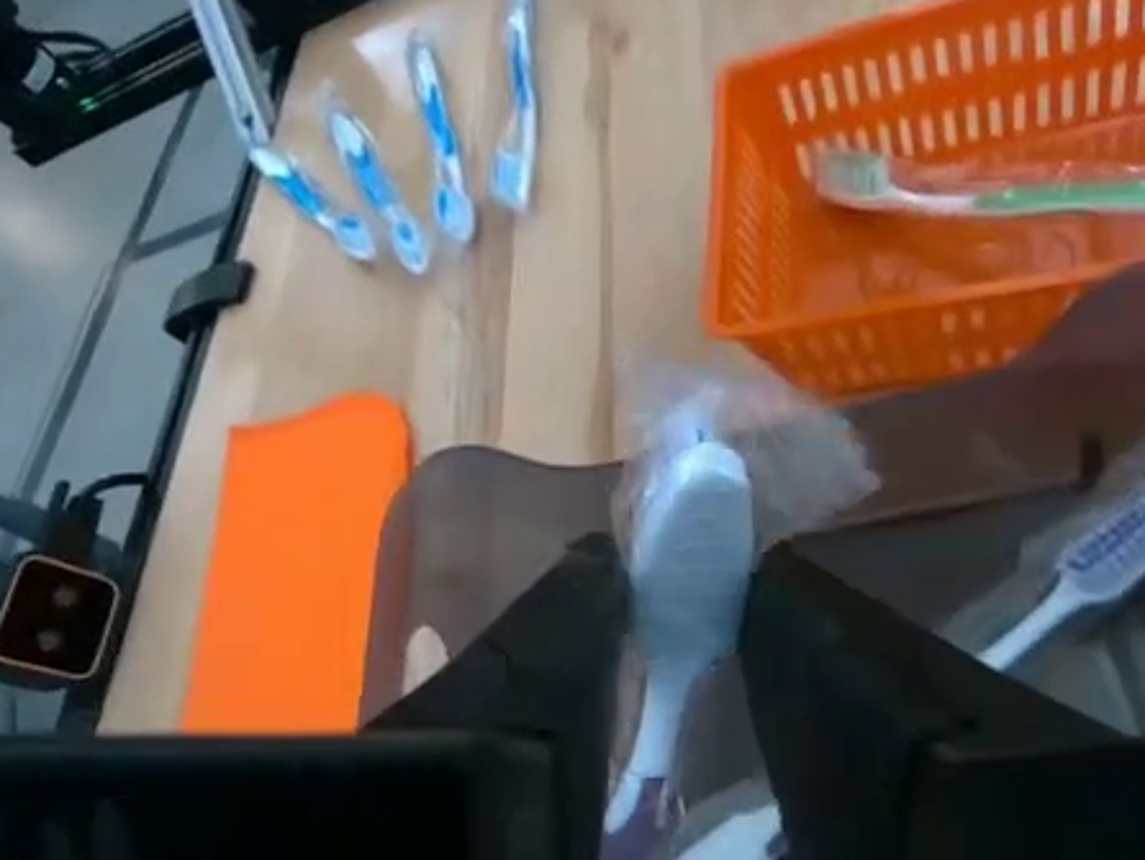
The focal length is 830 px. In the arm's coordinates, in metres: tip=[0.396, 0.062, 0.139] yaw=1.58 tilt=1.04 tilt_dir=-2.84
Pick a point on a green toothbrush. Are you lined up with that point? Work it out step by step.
Green toothbrush: pixel (1125, 193)
Where the gripper would land if it went straight down: (872, 772)
Error right in the picture ≈ 0.094 m
Error up in the picture ≈ 0.115 m
Picture right, in the arm's axes = (cos(yaw), sin(yaw)) = (cos(1.58), sin(1.58)) = (-0.009, 1.000)
Picture up, in the arm's axes = (-sin(yaw), cos(yaw)) = (-1.000, -0.009)
Move = error right * picture right + error up * picture up = 0.094 * (-0.009, 1.000) + 0.115 * (-1.000, -0.009) = (-0.116, 0.093) m
Target = tip + move = (0.396, 0.062) + (-0.116, 0.093) = (0.280, 0.155) m
Distance to move = sqrt((-0.116)^2 + 0.093^2) = 0.149 m
Lined up (within 0.02 m)? 0.149 >= 0.02, so no
